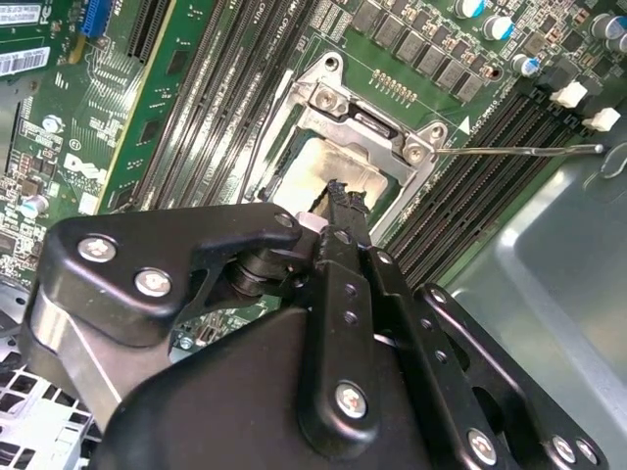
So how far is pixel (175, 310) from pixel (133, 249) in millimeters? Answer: 15
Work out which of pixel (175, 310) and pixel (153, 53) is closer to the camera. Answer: pixel (175, 310)
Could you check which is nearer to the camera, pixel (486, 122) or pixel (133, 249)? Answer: pixel (133, 249)
